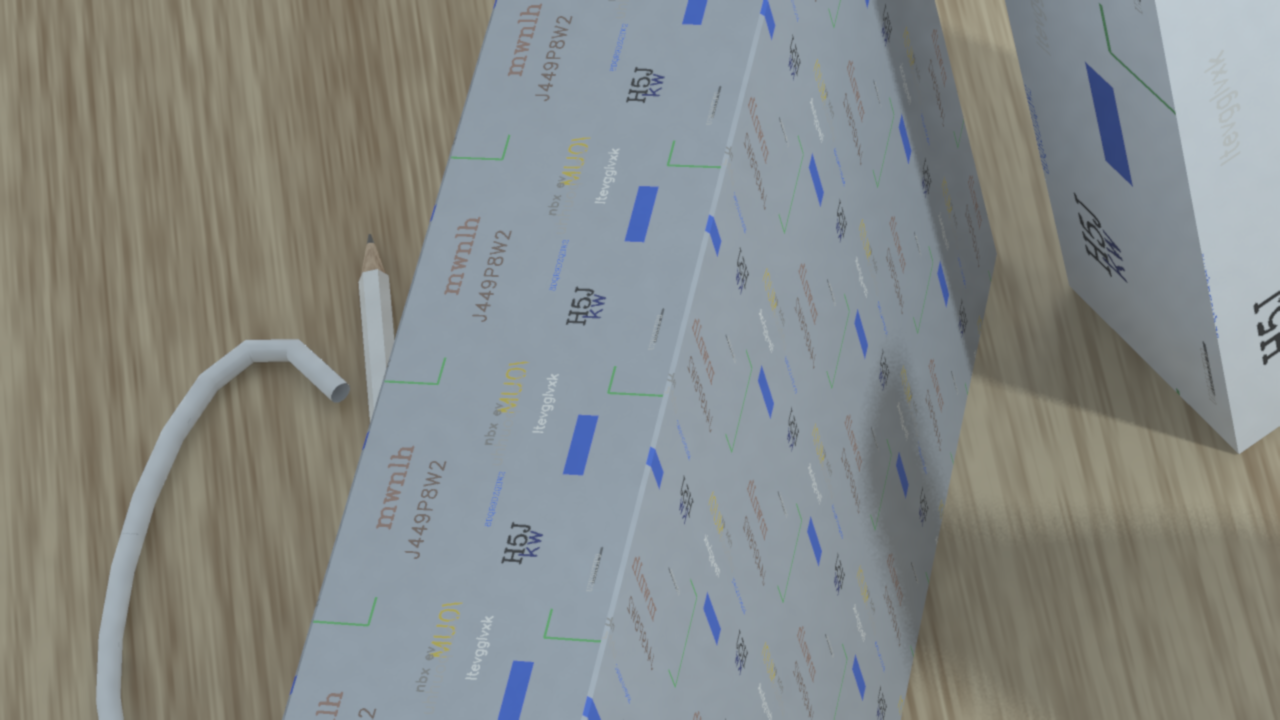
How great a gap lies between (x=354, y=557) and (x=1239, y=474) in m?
0.298

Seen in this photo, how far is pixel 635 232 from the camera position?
2.851ft

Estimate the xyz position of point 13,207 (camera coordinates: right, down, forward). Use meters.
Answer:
(-0.169, -0.041, 1.195)

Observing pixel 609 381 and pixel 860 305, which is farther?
pixel 860 305

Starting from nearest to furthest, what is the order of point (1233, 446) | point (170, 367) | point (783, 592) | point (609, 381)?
point (609, 381)
point (783, 592)
point (1233, 446)
point (170, 367)

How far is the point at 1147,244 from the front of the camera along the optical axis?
1030mm

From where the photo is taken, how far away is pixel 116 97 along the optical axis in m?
1.211

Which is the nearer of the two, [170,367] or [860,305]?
[860,305]

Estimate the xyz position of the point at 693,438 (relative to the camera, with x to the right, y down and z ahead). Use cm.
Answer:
(1.0, 1.5, 86.2)

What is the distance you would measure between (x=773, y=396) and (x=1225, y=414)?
17.7cm

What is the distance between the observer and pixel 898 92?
1.007 m

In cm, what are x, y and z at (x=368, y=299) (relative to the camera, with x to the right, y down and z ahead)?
(-7.0, -1.6, 114.0)

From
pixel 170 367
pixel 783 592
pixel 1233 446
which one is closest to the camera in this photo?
pixel 783 592

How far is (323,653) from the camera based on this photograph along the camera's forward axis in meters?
0.825

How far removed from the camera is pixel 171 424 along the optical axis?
44.54 inches

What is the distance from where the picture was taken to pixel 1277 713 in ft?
3.342

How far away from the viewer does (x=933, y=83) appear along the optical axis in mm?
1039

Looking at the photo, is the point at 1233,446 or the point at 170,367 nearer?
the point at 1233,446

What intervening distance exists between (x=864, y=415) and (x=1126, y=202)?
0.284 ft

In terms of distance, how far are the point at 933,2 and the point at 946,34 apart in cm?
12.6

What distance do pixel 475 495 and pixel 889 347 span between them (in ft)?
0.639

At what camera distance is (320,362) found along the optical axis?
1134 mm

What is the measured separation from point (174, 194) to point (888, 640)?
26.7 centimetres
